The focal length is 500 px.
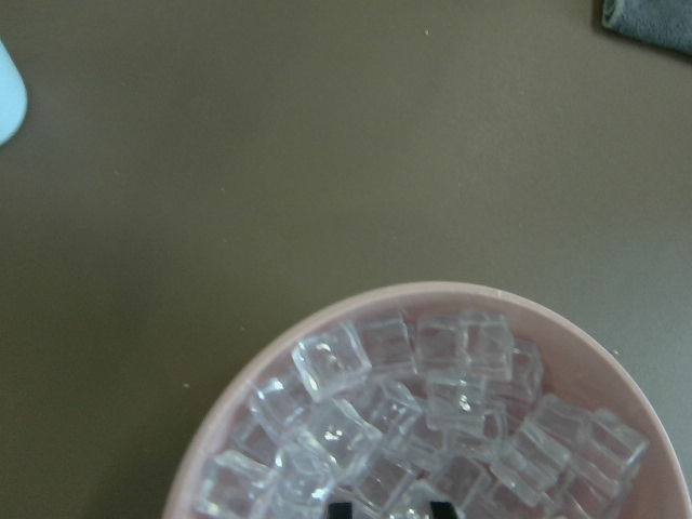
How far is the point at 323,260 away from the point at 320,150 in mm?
64

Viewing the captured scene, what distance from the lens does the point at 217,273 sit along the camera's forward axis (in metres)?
0.267

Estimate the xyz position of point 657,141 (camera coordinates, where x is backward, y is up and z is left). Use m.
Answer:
(-0.334, 0.078, -0.208)

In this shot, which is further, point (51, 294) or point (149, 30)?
point (149, 30)

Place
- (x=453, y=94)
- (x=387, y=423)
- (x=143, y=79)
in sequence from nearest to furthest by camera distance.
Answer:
(x=387, y=423), (x=143, y=79), (x=453, y=94)

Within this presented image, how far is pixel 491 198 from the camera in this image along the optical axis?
0.998 feet

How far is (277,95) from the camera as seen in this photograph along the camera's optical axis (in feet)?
0.943

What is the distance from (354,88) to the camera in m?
0.297

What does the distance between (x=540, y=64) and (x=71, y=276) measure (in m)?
0.306

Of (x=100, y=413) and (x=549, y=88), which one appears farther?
(x=549, y=88)

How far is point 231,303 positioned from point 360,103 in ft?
0.455

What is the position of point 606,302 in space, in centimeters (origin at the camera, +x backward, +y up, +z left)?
(-30.9, -2.7, -16.0)

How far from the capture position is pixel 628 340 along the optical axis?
308mm

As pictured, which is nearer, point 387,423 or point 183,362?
point 387,423

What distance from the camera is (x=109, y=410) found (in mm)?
248

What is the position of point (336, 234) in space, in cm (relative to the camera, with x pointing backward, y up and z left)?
(-28.3, 1.3, 0.6)

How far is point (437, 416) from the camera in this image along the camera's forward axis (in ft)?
0.769

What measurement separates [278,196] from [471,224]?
11.6cm

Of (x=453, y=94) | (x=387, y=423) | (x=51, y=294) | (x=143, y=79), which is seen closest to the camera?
(x=387, y=423)

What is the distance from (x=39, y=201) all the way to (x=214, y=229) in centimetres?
8.8

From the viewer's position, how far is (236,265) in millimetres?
270

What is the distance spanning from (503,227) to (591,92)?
11.6 cm

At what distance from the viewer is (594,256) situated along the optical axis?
312 millimetres
